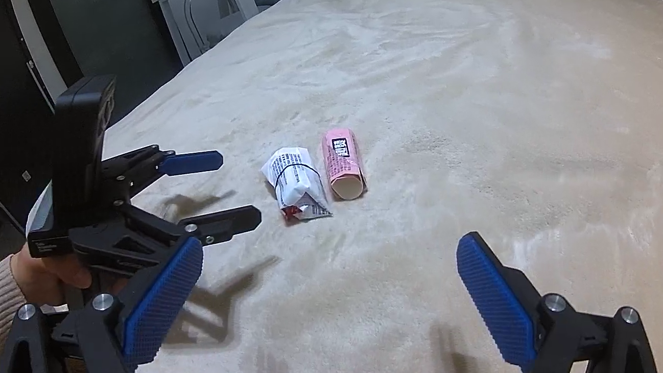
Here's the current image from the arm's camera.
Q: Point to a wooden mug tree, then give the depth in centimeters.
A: I don't see the wooden mug tree anywhere in the frame.
Q: Where in the image can you see a wrapper?
A: column 295, row 179
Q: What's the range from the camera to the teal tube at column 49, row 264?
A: I can't spot any teal tube.
